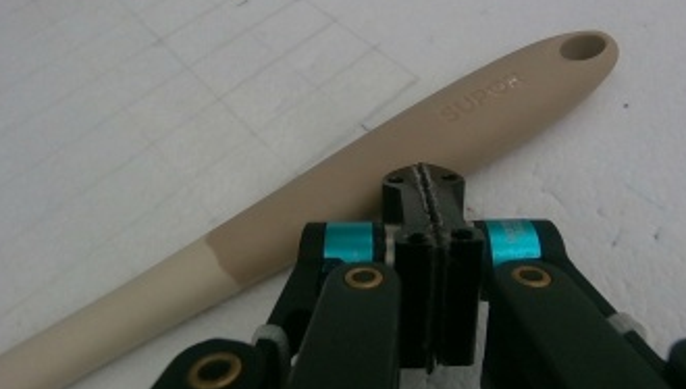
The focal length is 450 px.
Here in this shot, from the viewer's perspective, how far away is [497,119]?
0.309ft

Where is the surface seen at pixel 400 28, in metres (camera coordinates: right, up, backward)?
(0.019, 0.055, -0.148)

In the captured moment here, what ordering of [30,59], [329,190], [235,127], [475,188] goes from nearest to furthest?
[329,190] → [475,188] → [235,127] → [30,59]

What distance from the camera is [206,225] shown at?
12.0 centimetres

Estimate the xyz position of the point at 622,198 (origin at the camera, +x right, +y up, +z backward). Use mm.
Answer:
(70, -1, -108)

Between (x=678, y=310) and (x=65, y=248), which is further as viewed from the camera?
(x=65, y=248)

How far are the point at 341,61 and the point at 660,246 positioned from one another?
4.02 inches

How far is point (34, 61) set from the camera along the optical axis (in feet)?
0.534

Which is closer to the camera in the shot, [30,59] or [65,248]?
[65,248]

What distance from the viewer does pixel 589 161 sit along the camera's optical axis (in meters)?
0.115

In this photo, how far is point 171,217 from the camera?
0.123 m

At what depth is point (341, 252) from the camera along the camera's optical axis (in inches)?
3.01

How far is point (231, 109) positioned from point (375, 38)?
0.052 meters

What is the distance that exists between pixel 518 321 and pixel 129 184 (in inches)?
4.39

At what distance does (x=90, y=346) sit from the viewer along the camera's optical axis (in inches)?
4.05

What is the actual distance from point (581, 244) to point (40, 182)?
0.485 feet

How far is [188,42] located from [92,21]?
0.139 feet

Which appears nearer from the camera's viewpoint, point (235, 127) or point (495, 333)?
point (495, 333)

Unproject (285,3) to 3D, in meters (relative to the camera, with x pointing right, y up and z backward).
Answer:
(-0.020, 0.069, -0.162)

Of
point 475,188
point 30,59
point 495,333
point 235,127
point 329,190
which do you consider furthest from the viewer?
point 30,59

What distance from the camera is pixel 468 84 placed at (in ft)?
0.326

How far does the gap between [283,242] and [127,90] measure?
91 millimetres

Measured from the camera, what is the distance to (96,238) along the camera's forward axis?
12.3 centimetres
